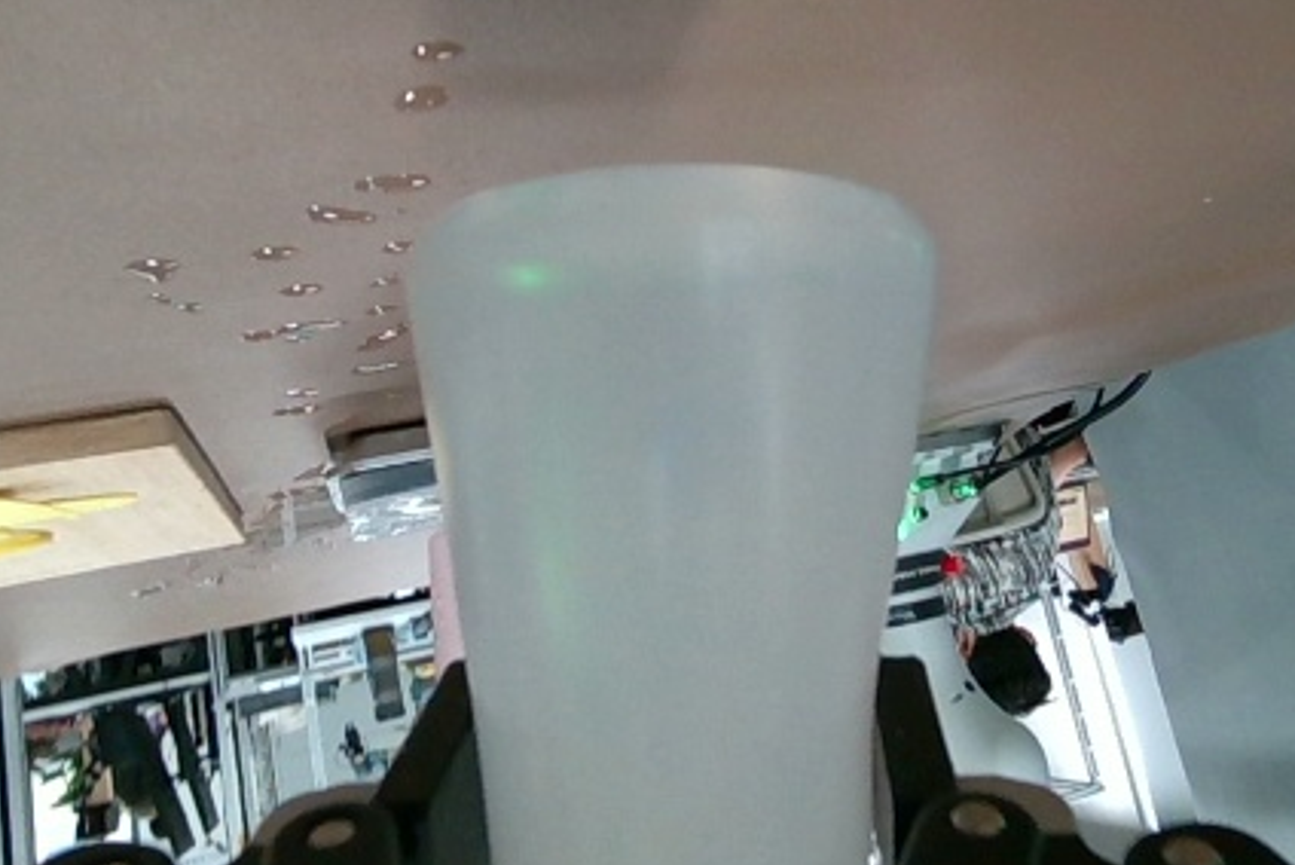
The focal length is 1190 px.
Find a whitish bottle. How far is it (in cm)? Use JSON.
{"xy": [667, 518], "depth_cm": 12.6}
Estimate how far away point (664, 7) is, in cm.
25.5
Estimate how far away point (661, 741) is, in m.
0.13
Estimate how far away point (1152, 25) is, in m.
0.33
